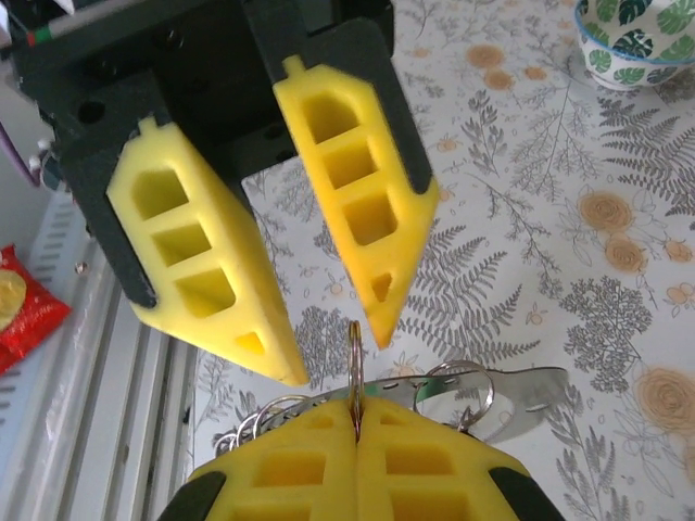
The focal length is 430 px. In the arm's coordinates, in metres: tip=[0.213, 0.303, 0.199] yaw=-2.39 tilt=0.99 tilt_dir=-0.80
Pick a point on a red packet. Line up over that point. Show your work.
Red packet: at (33, 314)
Where the gripper would land: (367, 482)
Gap right in the image ≈ -0.239 m
Gap up in the image ≈ 0.112 m
Image right, in the arm's axes = (cos(yaw), sin(yaw)) = (cos(-2.39), sin(-2.39)) = (-0.731, -0.683)
Image up, in the arm's axes = (-sin(yaw), cos(yaw)) = (0.683, -0.731)
Move = gap right × image right + gap up × image up = -0.239 × (-0.731, -0.683) + 0.112 × (0.683, -0.731) = (0.251, 0.081) m
Goal = tip + move = (0.213, 0.303) + (0.251, 0.081) = (0.464, 0.384) m
Distance to move = √(0.251² + 0.081²) = 0.264 m
Lined up to begin with (within 0.02 m)? 0.264 ≥ 0.02, so no
